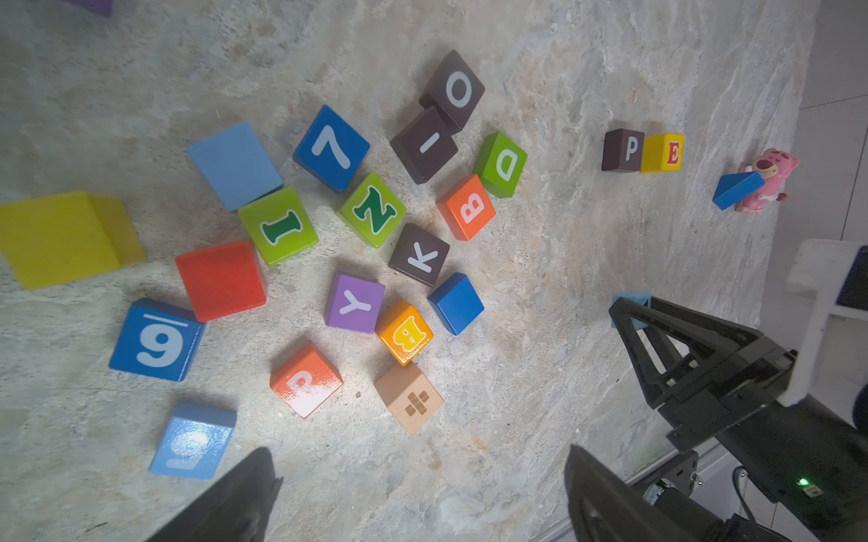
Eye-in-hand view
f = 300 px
To aim the arm at the yellow block located at column 664, row 145, jog it 211 millimetres right and 71 millimetres up.
Along where the gripper points, the separation between its tips and the yellow block located at column 664, row 145 is 222 millimetres.
